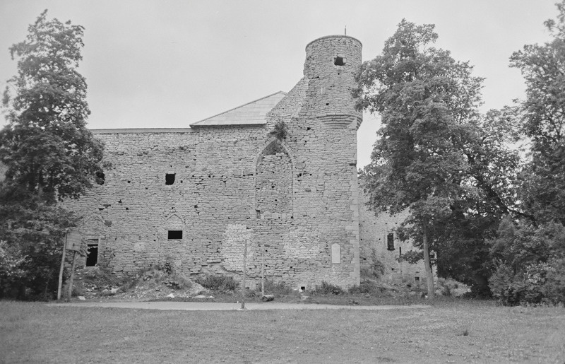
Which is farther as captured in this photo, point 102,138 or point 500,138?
point 102,138

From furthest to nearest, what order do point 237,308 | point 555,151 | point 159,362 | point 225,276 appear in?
point 225,276 > point 555,151 > point 237,308 > point 159,362

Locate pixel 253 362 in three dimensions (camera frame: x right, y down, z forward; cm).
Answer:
(-56, 355, 1023)

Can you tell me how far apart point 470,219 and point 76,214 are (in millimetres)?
18810

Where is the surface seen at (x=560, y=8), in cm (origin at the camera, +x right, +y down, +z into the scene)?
(1095, -682, 2042)

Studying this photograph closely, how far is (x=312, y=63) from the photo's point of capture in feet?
87.7

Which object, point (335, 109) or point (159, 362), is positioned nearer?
point (159, 362)

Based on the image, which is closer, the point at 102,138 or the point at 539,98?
the point at 539,98

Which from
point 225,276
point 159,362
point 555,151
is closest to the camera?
point 159,362

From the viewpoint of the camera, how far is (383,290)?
82.7ft

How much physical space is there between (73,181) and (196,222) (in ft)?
22.3

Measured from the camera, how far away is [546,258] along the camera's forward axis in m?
18.2

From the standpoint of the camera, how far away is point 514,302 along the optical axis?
58.4 feet

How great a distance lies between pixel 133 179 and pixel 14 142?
7.25 meters

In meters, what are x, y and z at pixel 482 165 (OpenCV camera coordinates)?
(8.33, -0.68, 21.56)

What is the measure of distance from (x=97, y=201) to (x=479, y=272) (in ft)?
60.6

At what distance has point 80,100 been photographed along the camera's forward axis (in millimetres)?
20984

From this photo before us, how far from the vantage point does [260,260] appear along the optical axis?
24672 millimetres

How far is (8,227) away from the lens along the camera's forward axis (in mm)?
18734

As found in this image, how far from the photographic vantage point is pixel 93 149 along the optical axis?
21.6 metres

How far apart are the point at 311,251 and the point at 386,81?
8.54m

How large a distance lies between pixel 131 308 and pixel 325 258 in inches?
416

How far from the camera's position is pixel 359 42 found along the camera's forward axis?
27.2 metres
